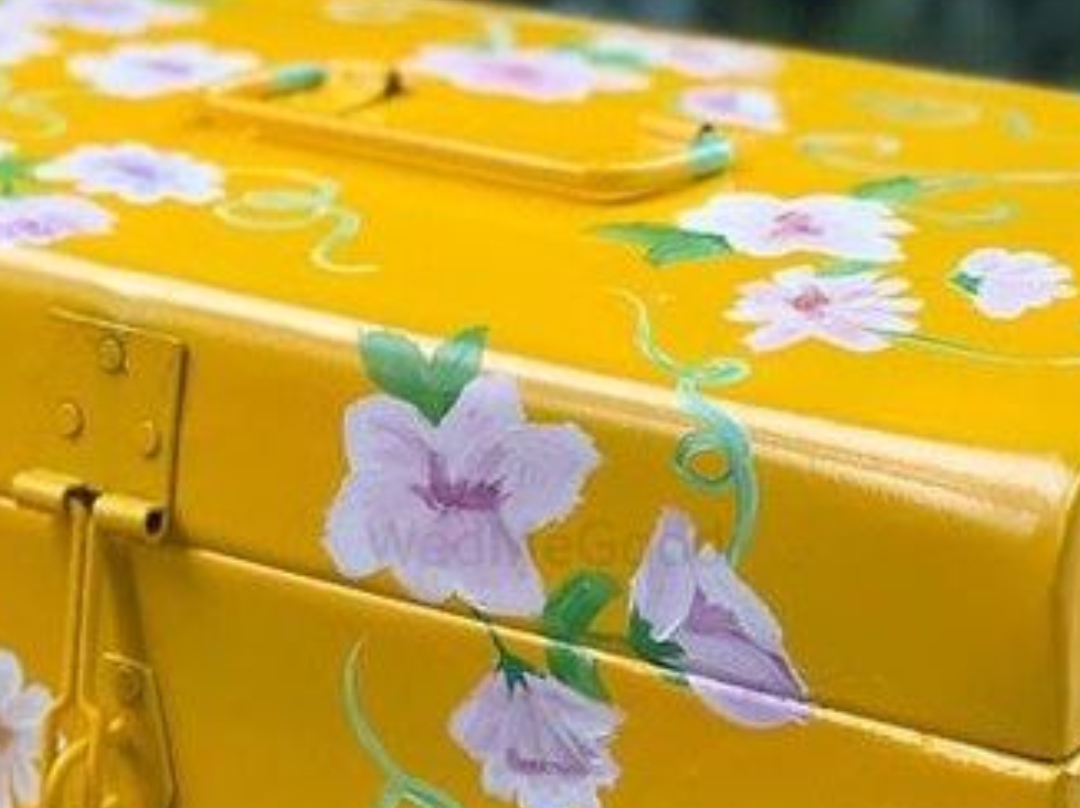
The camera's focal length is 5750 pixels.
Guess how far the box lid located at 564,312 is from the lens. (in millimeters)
roughly 1023 millimeters

